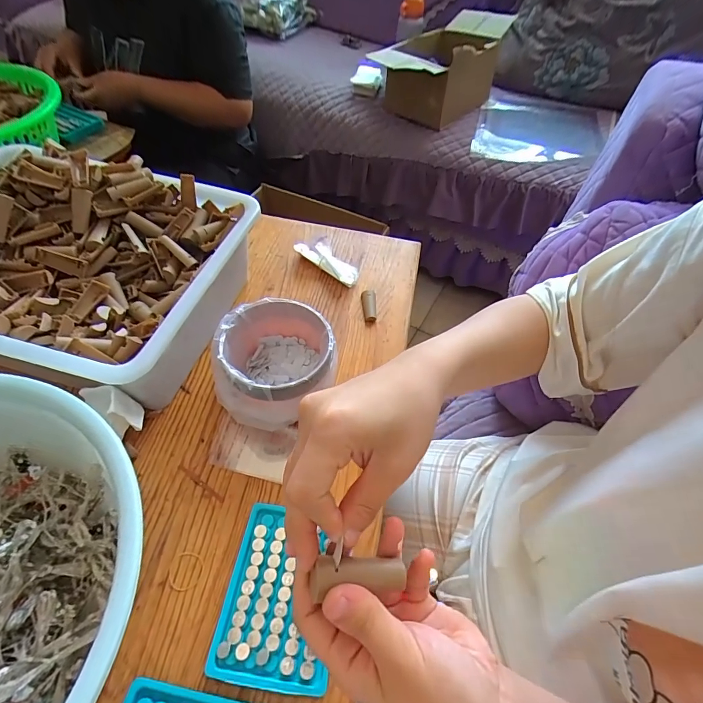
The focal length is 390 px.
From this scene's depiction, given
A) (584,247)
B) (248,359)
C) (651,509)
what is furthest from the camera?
(248,359)

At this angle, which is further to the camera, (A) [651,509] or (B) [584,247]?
(B) [584,247]

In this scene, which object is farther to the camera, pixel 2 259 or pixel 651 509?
pixel 2 259

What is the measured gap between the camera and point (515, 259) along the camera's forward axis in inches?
43.33

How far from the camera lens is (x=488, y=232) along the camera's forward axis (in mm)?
1030

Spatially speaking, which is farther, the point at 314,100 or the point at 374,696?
the point at 314,100

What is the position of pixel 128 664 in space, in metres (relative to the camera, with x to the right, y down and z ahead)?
(-0.176, 0.247, 0.313)

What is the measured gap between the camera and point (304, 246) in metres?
0.582

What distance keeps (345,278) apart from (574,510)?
40.2 cm

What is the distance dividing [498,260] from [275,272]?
2.524 ft

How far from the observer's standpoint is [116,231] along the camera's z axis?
0.467 meters

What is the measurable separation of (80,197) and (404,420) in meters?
0.466

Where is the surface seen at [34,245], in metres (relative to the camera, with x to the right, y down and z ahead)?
(-0.346, -0.116, 0.437)

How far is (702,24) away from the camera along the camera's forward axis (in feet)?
2.817

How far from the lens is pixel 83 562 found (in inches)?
12.31

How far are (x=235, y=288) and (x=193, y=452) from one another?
0.231 m

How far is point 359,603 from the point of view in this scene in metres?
0.190

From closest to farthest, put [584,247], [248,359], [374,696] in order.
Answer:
[374,696], [584,247], [248,359]

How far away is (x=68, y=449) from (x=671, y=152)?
66.3 cm

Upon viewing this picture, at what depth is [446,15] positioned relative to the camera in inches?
38.17

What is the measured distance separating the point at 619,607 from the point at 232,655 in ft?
0.927

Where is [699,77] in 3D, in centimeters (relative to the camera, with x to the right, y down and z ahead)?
(37.2, -29.3, 41.8)

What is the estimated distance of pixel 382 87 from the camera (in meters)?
1.168
